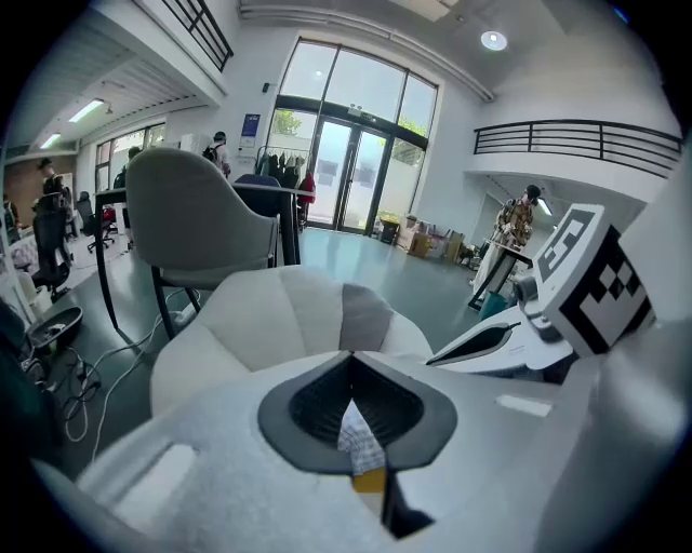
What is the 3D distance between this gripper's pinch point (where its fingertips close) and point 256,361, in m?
0.335

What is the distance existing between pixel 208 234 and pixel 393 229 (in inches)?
139.80

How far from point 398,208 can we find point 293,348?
3.855m

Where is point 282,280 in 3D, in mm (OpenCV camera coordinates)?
(-194, 22, 460)

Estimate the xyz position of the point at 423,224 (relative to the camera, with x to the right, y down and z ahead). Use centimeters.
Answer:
(155.5, -102.4, 318.9)

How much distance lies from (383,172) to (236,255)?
3661mm

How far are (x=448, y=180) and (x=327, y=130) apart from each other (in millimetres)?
2921

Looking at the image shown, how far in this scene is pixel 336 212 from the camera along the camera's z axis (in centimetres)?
336.6

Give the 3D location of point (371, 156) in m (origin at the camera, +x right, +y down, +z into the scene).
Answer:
(0.468, -2.454, 2.993)

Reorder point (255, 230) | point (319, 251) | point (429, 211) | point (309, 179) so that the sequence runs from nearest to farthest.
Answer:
point (255, 230), point (319, 251), point (309, 179), point (429, 211)

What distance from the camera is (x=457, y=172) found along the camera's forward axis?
3173 mm

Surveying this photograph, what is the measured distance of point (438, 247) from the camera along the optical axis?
341.1 centimetres

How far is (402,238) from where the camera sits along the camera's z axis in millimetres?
3327

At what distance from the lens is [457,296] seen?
6.049 feet

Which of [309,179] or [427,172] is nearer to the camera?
[309,179]

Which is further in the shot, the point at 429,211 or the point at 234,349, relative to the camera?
the point at 429,211

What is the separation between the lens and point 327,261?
1.957 m

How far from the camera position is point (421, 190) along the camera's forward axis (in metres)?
3.286

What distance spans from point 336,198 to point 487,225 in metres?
4.547

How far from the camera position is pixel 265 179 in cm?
101.3

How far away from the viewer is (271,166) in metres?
2.365

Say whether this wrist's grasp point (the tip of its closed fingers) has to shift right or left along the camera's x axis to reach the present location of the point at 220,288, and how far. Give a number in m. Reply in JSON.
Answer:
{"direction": "left", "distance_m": 0.314}

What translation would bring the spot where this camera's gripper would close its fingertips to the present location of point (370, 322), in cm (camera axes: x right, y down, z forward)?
(7.2, 13.4, 49.0)

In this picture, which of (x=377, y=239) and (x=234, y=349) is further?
(x=377, y=239)

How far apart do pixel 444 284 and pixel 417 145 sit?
319.2 cm

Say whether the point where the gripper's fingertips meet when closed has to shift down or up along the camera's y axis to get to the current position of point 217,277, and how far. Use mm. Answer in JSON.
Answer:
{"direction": "up", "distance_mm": 42}

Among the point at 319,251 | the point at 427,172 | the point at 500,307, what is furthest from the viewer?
the point at 427,172
